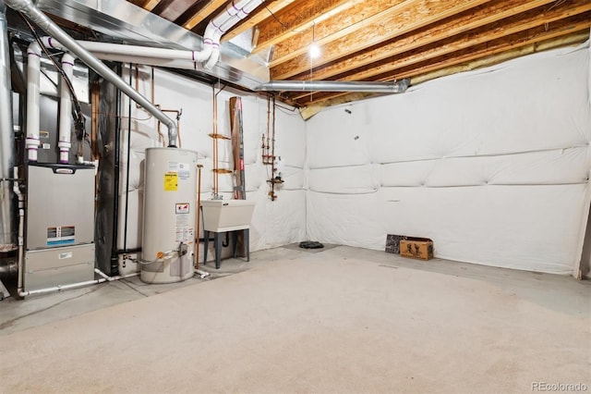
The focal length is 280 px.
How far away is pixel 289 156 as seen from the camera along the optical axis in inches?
200

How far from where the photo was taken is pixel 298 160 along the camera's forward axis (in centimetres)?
528

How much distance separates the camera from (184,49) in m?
2.98

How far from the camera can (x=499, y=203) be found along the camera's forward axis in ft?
11.4

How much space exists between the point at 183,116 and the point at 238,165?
95 centimetres

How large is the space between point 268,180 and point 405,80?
8.71 feet

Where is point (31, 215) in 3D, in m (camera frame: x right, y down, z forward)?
(-2.26, 0.16, 2.36)

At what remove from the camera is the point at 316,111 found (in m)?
5.22

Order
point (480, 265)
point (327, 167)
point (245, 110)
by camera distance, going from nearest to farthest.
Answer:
point (480, 265)
point (245, 110)
point (327, 167)

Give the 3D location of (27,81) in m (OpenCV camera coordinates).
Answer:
(-2.42, -1.04, 2.48)

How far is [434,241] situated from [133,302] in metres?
3.77

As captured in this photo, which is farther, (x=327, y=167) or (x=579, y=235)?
(x=327, y=167)

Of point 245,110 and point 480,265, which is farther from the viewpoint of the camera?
point 245,110

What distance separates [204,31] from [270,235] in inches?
120

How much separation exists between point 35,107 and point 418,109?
4.50 m

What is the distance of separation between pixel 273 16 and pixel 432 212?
328 cm

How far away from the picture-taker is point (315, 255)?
4.10 m

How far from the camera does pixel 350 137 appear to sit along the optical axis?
15.9 ft

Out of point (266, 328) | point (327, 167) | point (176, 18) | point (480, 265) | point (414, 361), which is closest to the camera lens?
point (414, 361)

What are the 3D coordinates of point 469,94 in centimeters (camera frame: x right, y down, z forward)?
(233, -137, 369)

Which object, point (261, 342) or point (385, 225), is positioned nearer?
point (261, 342)

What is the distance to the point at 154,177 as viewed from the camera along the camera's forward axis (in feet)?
9.28

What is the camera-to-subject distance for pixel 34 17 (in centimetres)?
205
